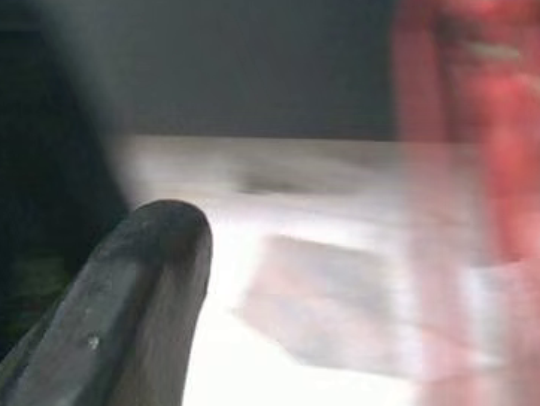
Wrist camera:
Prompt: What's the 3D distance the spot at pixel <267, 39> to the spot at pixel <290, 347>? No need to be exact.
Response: 47 centimetres.

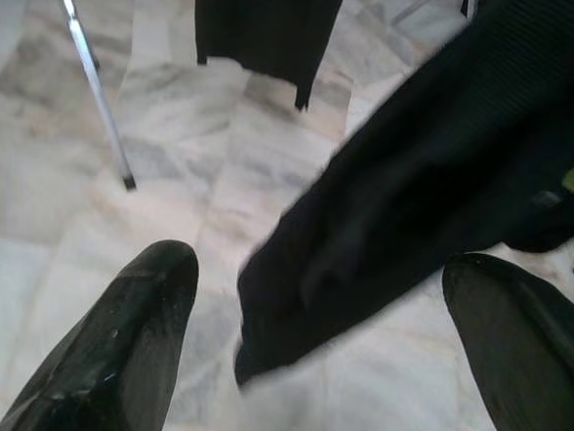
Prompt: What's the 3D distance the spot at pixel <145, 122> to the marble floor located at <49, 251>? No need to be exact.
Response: 40 centimetres.

